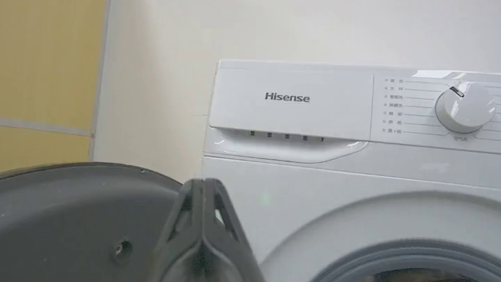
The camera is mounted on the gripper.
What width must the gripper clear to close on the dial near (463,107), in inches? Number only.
2.5
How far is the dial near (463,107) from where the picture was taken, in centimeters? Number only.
37.3
